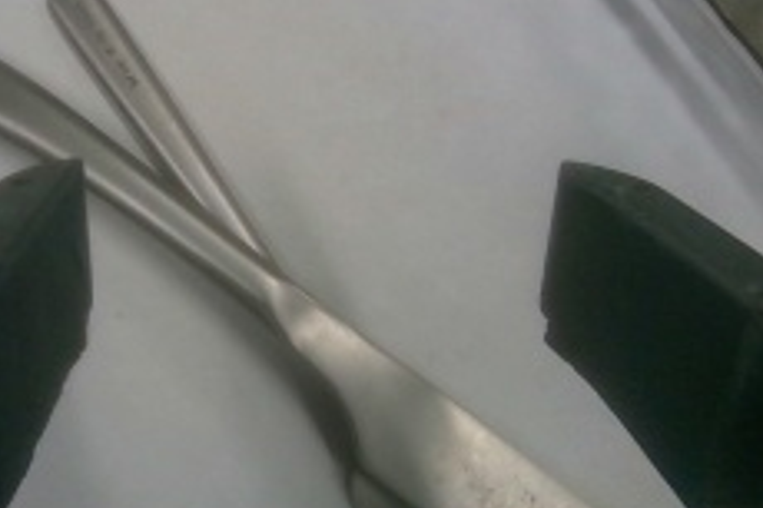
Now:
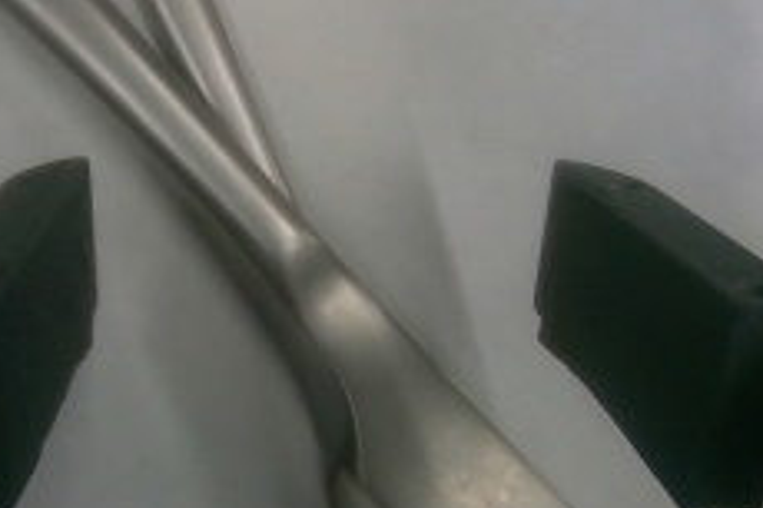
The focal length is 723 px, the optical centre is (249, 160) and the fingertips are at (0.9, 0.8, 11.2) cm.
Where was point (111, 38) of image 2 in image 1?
[123, 169]
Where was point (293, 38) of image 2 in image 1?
[257, 150]
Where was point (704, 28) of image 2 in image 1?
[566, 89]
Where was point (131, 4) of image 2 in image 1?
[136, 147]
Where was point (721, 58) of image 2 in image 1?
[585, 108]
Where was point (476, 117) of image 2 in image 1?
[406, 185]
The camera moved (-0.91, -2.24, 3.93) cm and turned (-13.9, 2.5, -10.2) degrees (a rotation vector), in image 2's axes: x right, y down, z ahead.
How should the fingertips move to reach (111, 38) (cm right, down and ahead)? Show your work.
Match in image 1: (123, 169)
Lens distortion: small
Without the rotation = (123, 169) rotated by (13.9, -2.5, 10.2) degrees = (102, -36)
Parallax in y = -36 - 38 = -74 px
Pixels from centre = -36 - 160 = -196 px
Depth = (focal length * move down - pixels from centre * move ahead) / parallax = (723 * (-2.24) - (-196) * 3.93) / (-74) = (-1619.52 - (-770.28)) / (-74) = -849.24 / (-74) = 11.5 cm
Right of the camera = (x - centre x) * depth / focal length = (111 - 249) * 11.5 / 723 = -2.2 cm
Down from the camera = (y - centre y) * depth / focal length = (38 - 160) * 11.5 / 723 = -1.9 cm
Offset = (right, down, depth) - fingertips = (-2.2, -1.9, 11.5) - (0.9, 0.8, 11.2) = (-3.1, -2.7, 0.3) cm
Between the fingers? no
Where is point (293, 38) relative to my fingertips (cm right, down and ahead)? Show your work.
Match in image 1: (257, 150)
Lens distortion: small
Without the rotation = (257, 150) rotated by (13.9, -2.5, 10.2) degrees = (243, -30)
Parallax in y = -30 - 38 = -68 px
Pixels from centre = -30 - 160 = -190 px
Depth = (focal length * move down - pixels from centre * move ahead) / parallax = (723 * (-2.24) - (-190) * 3.93) / (-68) = (-1619.52 - (-746.7)) / (-68) = -872.82 / (-68) = 12.8 cm
Right of the camera = (x - centre x) * depth / focal length = (293 - 249) * 12.8 / 723 = 0.8 cm
Down from the camera = (y - centre y) * depth / focal length = (38 - 160) * 12.8 / 723 = -2.2 cm
Offset = (right, down, depth) - fingertips = (0.8, -2.2, 12.8) - (0.9, 0.8, 11.2) = (-0.1, -3.0, 1.6) cm
Between the fingers? no
